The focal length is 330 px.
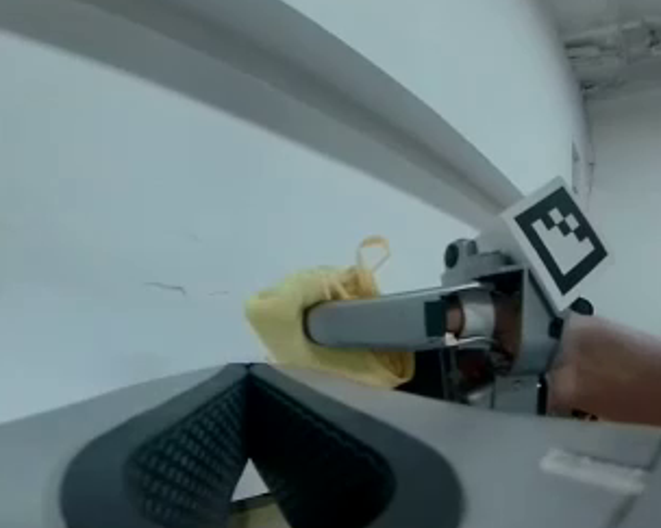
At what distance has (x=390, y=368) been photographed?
0.697ft

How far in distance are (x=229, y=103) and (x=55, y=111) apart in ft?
1.067

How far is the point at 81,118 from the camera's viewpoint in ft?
1.261

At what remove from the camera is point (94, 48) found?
371 mm

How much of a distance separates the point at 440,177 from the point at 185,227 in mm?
892

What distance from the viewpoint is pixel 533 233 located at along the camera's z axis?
18.8 cm

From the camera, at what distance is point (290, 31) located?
515mm

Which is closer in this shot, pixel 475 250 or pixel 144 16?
pixel 475 250

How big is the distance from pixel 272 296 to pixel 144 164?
42.6 centimetres

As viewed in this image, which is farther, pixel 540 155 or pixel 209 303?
pixel 540 155

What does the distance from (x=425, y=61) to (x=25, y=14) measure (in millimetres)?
835

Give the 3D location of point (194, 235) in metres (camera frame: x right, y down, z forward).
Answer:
(-0.246, -0.048, 0.561)

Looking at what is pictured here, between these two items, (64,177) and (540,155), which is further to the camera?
(540,155)

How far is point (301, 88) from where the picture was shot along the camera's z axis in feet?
2.219

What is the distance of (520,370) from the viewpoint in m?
0.186

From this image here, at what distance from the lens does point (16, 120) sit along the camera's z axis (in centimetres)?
31.3

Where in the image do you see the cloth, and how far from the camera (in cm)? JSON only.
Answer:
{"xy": [298, 303], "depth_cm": 20.0}

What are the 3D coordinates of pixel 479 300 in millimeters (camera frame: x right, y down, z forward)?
(88, 23, 197)
